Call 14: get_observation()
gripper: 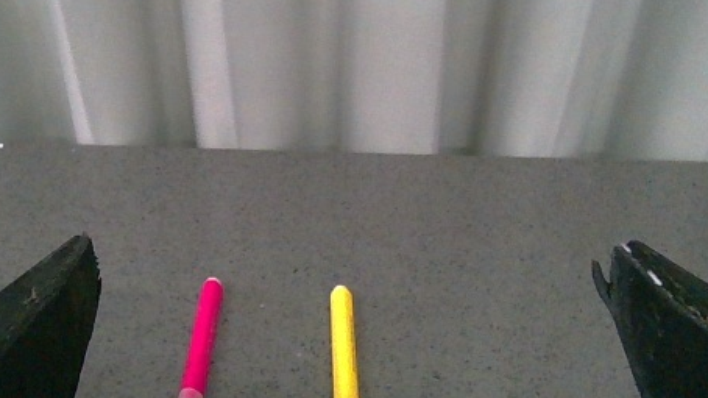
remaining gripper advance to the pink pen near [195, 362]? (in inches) 7.7
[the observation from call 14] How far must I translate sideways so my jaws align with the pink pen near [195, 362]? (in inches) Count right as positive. -2.8
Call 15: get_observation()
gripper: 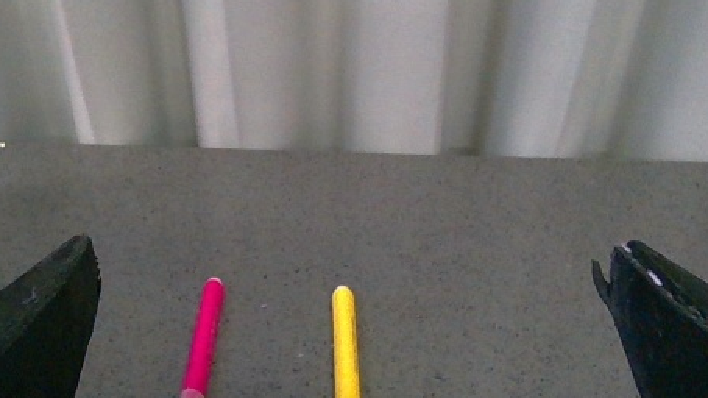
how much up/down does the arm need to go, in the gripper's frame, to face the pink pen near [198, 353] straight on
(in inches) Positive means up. -10.7
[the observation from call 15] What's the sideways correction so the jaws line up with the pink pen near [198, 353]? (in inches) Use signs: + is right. -2.8
